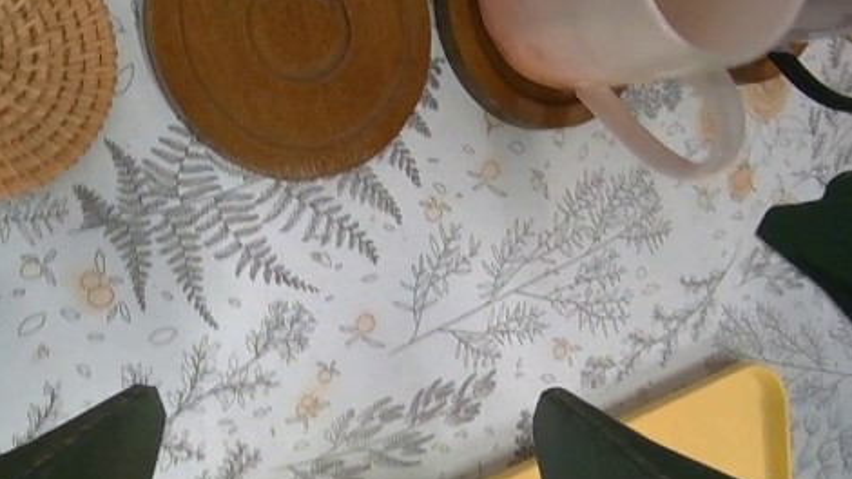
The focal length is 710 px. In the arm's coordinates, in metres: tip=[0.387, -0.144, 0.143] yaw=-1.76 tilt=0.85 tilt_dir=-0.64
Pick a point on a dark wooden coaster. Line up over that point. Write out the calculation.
Dark wooden coaster: at (289, 28)
Spot straight below the gripper: (197, 318)
Error right in the picture ≈ 0.034 m
Error up in the picture ≈ 0.107 m
Picture right, in the arm's axes = (cos(yaw), sin(yaw)) = (cos(-1.76), sin(-1.76)) = (-0.188, -0.982)
Picture up, in the arm's axes = (-sin(yaw), cos(yaw)) = (0.982, -0.188)
Move = error right * picture right + error up * picture up = 0.034 * (-0.188, -0.982) + 0.107 * (0.982, -0.188) = (0.099, -0.054) m
New position = tip + move = (0.387, -0.144) + (0.099, -0.054) = (0.486, -0.198) m
Distance to move = sqrt(0.099^2 + (-0.054)^2) = 0.113 m
Lined up to begin with (within 0.02 m)? 0.113 >= 0.02, so no
